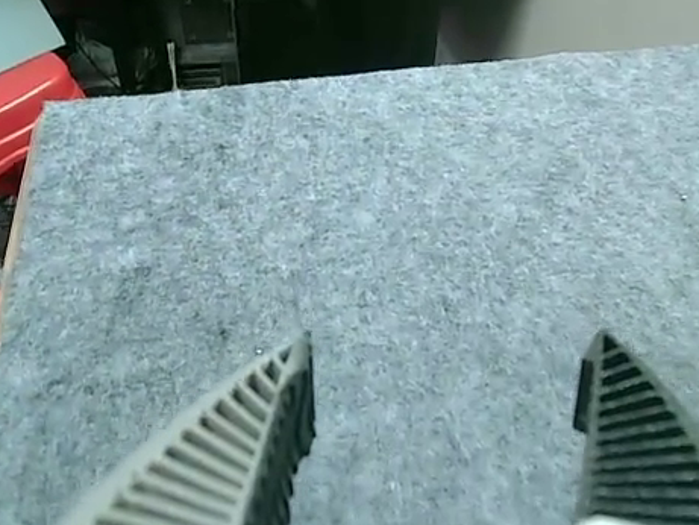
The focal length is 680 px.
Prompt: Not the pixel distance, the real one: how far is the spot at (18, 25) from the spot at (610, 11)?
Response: roughly 76.6cm

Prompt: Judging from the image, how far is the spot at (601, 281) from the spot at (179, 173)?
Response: roughly 18.9cm

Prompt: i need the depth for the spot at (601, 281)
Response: roughly 26.6cm

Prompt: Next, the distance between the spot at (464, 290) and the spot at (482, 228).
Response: roughly 3.7cm

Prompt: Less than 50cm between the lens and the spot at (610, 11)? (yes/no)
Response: no

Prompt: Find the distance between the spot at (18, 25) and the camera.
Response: roughly 90.5cm

